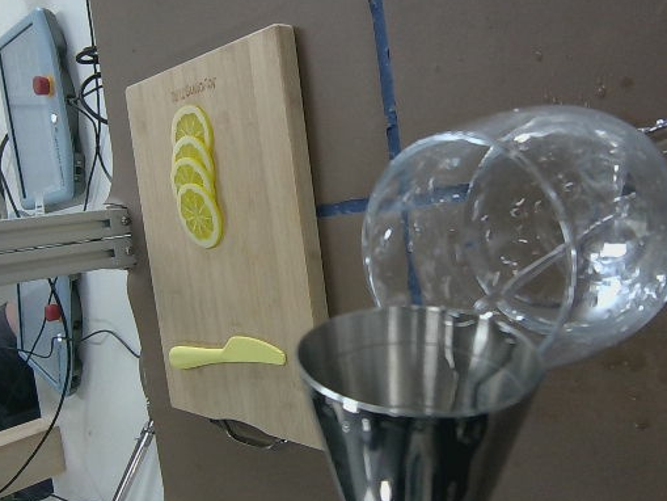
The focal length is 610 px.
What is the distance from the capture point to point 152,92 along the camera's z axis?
0.584 metres

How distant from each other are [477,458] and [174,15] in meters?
0.523

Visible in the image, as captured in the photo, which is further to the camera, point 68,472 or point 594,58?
point 68,472

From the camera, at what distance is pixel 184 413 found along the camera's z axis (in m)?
0.661

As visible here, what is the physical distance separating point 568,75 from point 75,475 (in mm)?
1205

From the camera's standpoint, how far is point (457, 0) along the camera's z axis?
0.358 m

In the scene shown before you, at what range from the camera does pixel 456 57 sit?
36.5 centimetres

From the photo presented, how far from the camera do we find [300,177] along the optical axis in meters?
0.462

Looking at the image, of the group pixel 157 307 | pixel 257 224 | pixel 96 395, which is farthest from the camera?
pixel 96 395

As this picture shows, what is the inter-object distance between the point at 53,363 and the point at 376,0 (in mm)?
966

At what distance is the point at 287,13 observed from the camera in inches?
18.16

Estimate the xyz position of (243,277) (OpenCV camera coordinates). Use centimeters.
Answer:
(-7.7, 2.3, 52.5)

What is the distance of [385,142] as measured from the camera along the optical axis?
41.3cm

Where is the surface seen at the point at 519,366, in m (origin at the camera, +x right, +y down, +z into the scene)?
(0.053, 0.033, 0.171)

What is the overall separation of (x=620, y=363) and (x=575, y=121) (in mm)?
202

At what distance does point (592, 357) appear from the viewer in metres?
0.332

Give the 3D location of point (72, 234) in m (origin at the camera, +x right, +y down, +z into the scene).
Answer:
(-0.265, -0.017, 0.633)

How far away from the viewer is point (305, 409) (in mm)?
490

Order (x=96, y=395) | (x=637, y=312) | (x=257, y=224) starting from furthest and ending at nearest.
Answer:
(x=96, y=395) > (x=257, y=224) > (x=637, y=312)

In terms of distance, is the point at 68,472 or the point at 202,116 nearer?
the point at 202,116

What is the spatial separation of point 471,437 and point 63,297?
3.318 ft

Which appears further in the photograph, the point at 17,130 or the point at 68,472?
the point at 68,472

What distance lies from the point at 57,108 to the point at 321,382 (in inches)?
36.03
